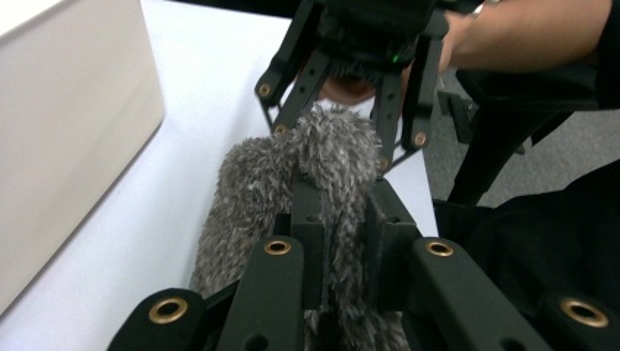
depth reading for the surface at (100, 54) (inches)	8.1
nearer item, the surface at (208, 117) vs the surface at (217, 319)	surface at (217, 319)
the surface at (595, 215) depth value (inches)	13.0
